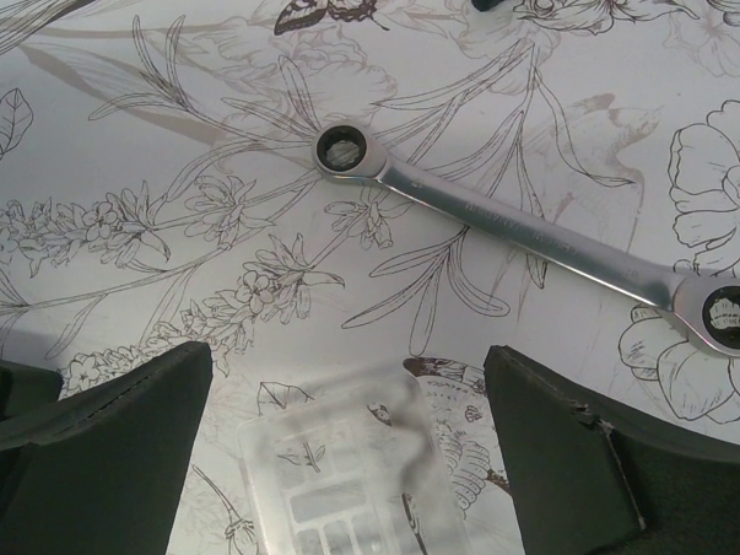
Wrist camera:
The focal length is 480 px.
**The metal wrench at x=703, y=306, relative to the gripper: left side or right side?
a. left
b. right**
b

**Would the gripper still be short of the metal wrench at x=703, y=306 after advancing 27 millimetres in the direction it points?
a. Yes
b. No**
a

